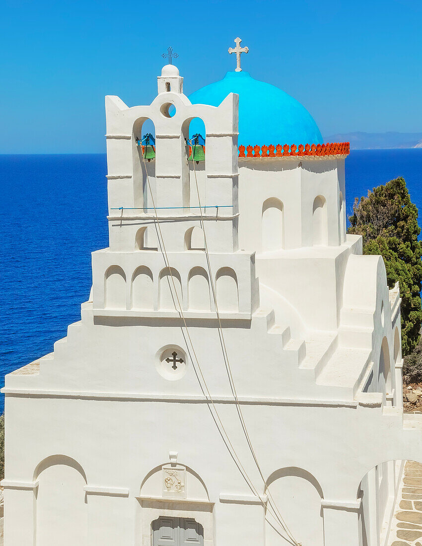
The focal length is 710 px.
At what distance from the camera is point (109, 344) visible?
458 inches

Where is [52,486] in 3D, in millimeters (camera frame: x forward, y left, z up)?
(12047, 2681, -3612)

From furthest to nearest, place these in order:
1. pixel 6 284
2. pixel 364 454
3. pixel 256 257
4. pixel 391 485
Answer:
pixel 6 284, pixel 391 485, pixel 256 257, pixel 364 454

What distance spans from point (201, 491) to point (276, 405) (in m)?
1.94

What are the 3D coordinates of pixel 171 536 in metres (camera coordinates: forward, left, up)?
(11.90, 0.66, -4.40)

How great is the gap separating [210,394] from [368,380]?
300cm

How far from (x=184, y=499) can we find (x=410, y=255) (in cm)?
1903

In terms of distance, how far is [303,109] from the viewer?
1533cm

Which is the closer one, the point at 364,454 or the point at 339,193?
the point at 364,454

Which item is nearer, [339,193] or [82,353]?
[82,353]

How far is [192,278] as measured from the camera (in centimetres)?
1135

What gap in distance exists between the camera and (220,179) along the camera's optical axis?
1126 centimetres

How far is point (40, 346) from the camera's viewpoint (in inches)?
1634

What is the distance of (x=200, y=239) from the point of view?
14016mm

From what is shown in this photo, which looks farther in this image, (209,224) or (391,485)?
(391,485)

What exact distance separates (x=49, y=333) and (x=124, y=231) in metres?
34.2

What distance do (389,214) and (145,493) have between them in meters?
21.3

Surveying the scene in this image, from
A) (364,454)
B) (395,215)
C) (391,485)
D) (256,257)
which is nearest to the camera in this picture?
(364,454)

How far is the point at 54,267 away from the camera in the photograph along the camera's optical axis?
64.2 meters

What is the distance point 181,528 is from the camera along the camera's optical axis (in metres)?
11.9

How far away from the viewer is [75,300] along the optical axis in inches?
2079

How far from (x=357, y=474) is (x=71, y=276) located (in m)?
51.4

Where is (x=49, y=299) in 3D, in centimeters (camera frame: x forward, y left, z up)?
(5262, 1193, -196)
